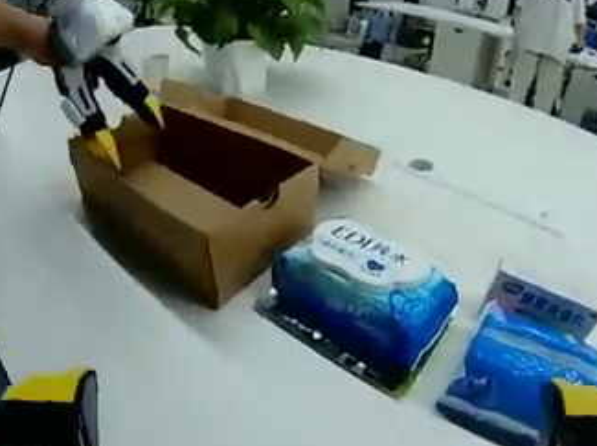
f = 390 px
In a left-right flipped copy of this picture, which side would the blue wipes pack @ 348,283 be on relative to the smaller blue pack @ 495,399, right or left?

right

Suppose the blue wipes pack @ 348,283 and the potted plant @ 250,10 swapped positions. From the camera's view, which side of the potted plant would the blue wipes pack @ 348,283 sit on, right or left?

left

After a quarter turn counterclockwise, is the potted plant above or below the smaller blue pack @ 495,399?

below

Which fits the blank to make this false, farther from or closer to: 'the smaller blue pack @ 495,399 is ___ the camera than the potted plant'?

farther from

